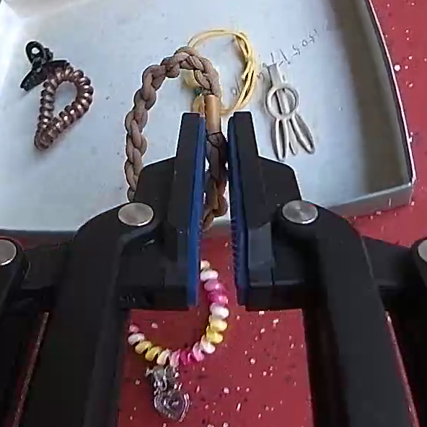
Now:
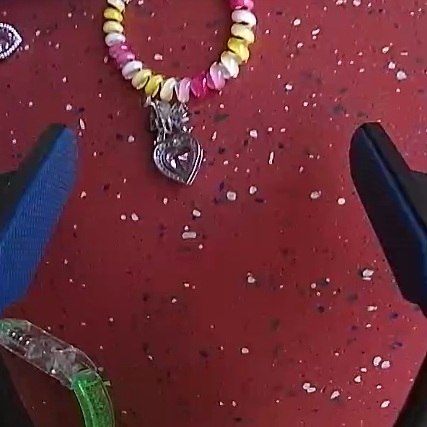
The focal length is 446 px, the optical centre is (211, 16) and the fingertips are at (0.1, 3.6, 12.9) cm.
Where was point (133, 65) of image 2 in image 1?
[136, 337]
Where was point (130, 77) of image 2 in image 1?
[134, 345]
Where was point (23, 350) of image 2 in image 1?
out of view
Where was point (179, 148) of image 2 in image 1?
[171, 398]
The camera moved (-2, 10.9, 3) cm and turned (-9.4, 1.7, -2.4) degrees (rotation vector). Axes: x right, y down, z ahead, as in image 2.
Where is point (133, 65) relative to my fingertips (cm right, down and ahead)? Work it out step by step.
Match in image 1: (136, 337)
Lens distortion: too large to triangulate
Depth by eye ~ 17.0 cm
Right of the camera = (x - centre x) * depth / focal length = (133 - 211) * 17.0 / 446 = -3.0 cm
Down from the camera = (y - centre y) * depth / focal length = (65 - 16) * 17.0 / 446 = 1.9 cm
From the fingertips = (right, down, depth) - fingertips = (-3.0, 1.9, 17.0) - (0.1, 3.6, 12.9) = (-3.1, -1.7, 4.1) cm
Between the fingers? no
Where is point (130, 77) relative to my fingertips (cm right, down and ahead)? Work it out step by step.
Match in image 1: (134, 345)
Lens distortion: too large to triangulate
Depth by eye ~ 17.2 cm
Right of the camera = (x - centre x) * depth / focal length = (130 - 211) * 17.2 / 446 = -3.1 cm
Down from the camera = (y - centre y) * depth / focal length = (77 - 16) * 17.2 / 446 = 2.4 cm
From the fingertips = (right, down, depth) - fingertips = (-3.1, 2.4, 17.2) - (0.1, 3.6, 12.9) = (-3.2, -1.2, 4.3) cm
Between the fingers? no
